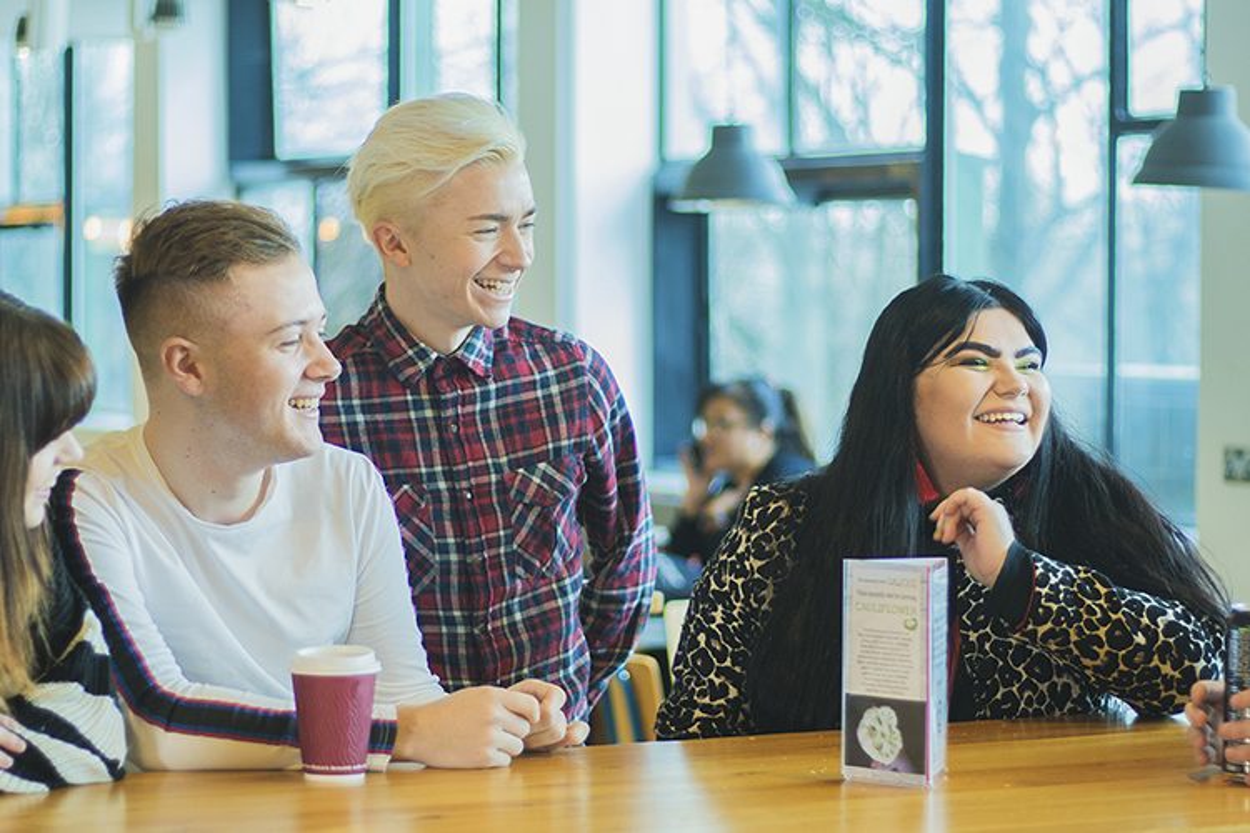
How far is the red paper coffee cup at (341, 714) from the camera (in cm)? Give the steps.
Edge pixels: (335, 645), (335, 783)
Actual size ≈ 15.2 cm
Apparent size = 783 - 645 = 138 px
Focal length ≈ 1900 px
Distance from the camera = focal length × actual size / apparent size = 1900 × 15.2 / 138 = 209.3 cm
